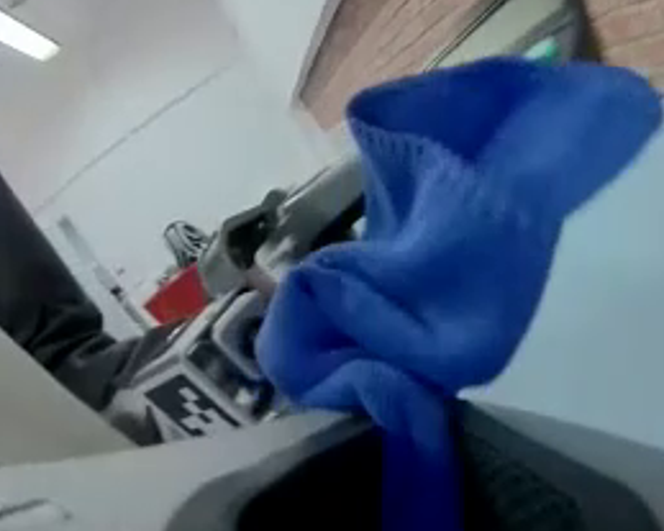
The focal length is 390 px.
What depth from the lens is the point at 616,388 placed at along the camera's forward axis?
252 millimetres

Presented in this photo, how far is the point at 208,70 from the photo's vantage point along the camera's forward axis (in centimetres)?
351.5

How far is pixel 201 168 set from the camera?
3785 millimetres

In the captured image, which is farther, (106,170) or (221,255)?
(106,170)

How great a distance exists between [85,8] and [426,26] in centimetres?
349.6

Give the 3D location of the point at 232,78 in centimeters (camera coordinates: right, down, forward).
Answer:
(-103.4, -177.9, 355.4)

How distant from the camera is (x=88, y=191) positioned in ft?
12.419

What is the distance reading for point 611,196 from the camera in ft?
1.398

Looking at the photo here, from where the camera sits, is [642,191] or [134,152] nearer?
[642,191]

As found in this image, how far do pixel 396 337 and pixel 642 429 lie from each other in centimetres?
25.2

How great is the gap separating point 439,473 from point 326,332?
0.155ft

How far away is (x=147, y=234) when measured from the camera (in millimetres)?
3943

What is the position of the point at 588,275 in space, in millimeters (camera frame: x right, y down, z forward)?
(275, 18, 362)

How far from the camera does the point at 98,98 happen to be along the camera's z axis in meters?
3.503

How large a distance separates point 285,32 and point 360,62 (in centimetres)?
64.4

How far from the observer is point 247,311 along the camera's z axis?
0.582ft

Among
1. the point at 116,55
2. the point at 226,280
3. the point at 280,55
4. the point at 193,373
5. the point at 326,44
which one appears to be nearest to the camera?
the point at 193,373
